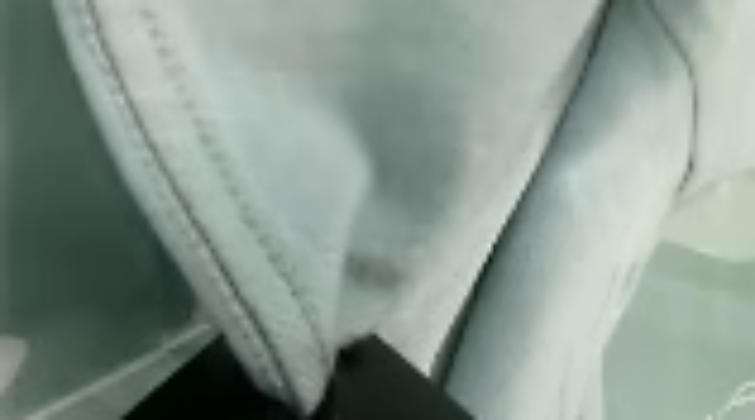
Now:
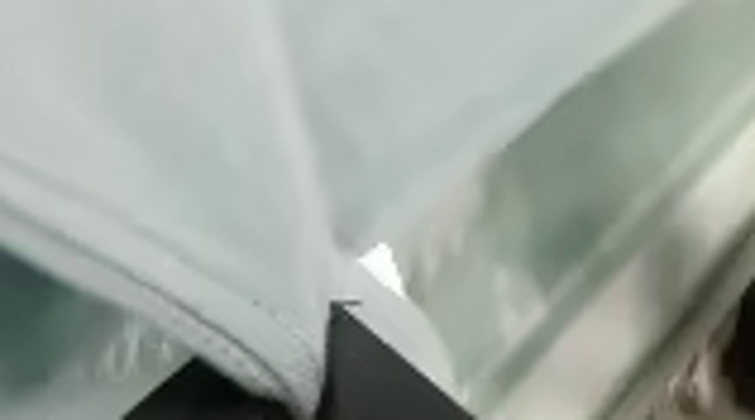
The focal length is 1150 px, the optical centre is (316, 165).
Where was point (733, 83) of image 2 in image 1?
out of view
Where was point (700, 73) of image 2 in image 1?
out of view
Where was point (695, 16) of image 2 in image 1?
out of view
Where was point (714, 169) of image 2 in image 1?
out of view
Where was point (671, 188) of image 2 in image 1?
out of view
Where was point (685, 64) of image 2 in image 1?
out of view
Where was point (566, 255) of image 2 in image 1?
out of view
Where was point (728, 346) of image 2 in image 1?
out of view
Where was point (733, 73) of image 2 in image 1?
out of view
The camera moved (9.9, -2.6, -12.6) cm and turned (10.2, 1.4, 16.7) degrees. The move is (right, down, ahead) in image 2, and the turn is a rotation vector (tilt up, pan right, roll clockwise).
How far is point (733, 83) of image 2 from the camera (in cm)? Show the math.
In image 1: out of view, so can't triangulate
Estimated depth ~ 63.4 cm
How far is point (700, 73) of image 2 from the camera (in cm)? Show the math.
In image 1: out of view, so can't triangulate
Estimated depth ~ 60.1 cm
